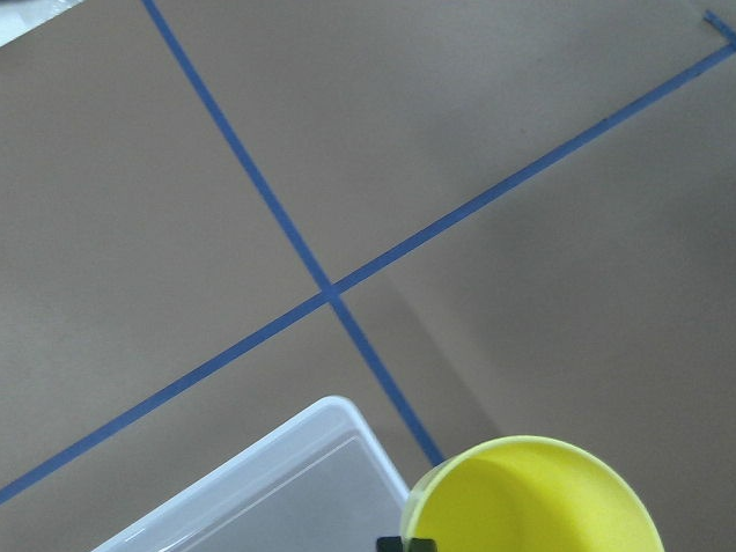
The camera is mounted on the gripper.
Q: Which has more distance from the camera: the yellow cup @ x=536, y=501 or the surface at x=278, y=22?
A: surface at x=278, y=22
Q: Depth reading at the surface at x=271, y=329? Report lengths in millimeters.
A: 411
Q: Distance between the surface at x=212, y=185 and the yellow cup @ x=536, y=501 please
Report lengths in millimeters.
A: 349
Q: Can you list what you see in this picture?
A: There's a yellow cup-like object, a clear plastic container, and blue lines crossing a brownish-grey surface.
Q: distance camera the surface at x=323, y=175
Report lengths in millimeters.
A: 447
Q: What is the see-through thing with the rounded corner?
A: It looks like a clear plastic container or its lid.
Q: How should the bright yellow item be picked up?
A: Grip it gently by the rim.
